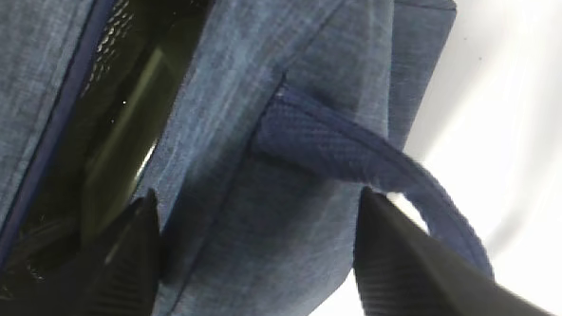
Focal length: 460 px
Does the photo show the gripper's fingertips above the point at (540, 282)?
yes
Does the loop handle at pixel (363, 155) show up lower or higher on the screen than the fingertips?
higher
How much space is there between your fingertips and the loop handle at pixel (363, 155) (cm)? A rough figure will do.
3 cm
